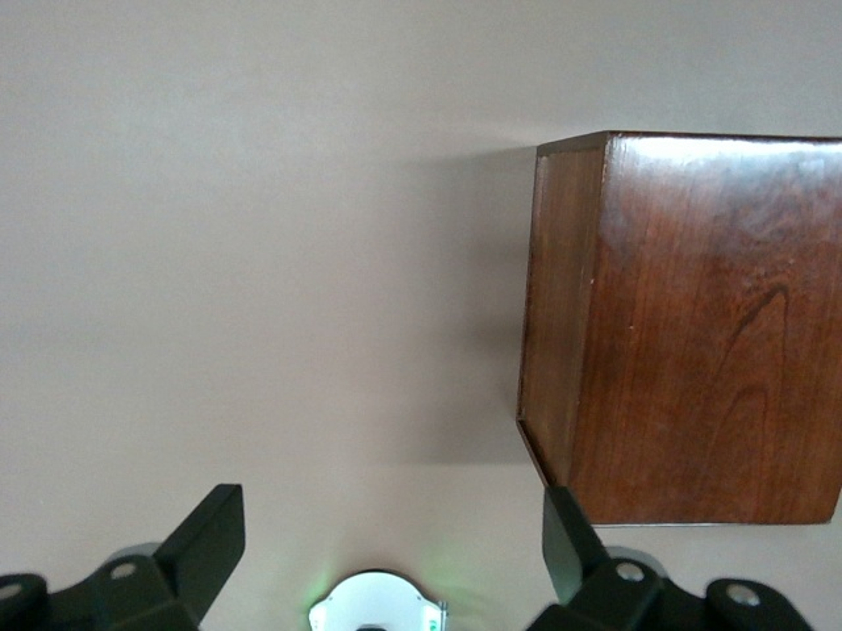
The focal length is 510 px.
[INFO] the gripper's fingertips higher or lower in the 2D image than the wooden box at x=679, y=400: lower
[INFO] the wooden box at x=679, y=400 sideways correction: 22.9 cm right
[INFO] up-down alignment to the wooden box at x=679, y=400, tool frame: 3.0 cm down
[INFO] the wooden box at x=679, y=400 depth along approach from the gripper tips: 27.2 cm
